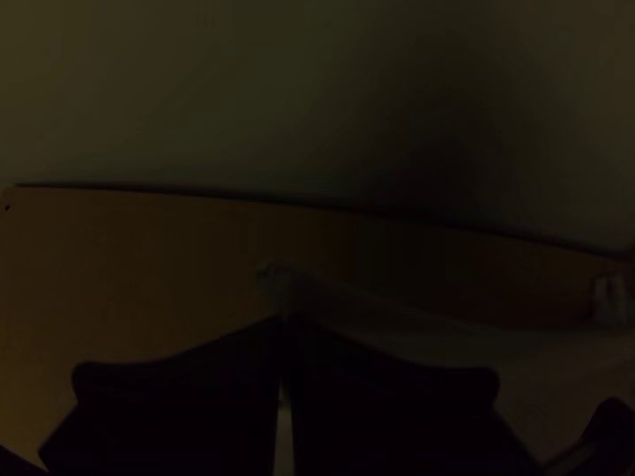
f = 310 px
- Camera-to-spot at pixel (315, 245) range? Tell me briefly.
- I'd say 0.237 meters.
- Is the spot at pixel (443, 312) nearer than 0.43 meters to the camera or not? Reply YES or NO.
- YES
- depth of the spot at pixel (101, 140)
Tell me briefly.
- About 0.187 meters.
